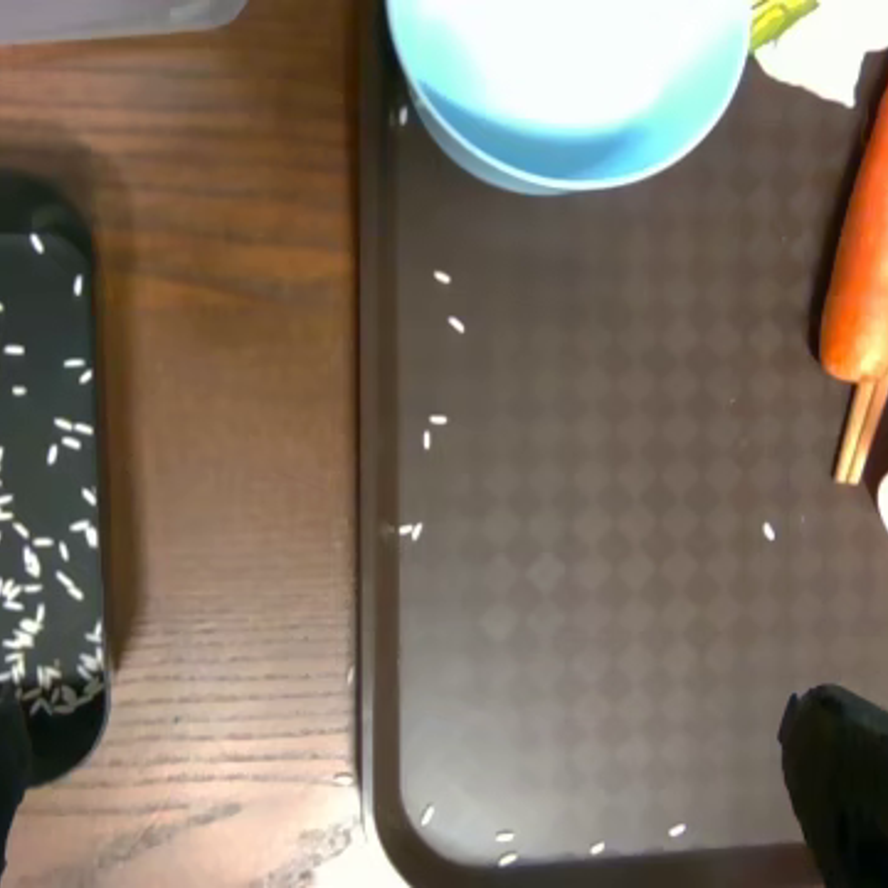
Is the pixel column number of the brown serving tray at [600, 627] higher than that of the image's centre column? Return JSON.
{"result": "yes"}
Suppose two copies of the carrot slid sideways at the same speed in opposite directions. Which way, right or left, is the one that exits the photo first going? Return JSON.
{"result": "right"}
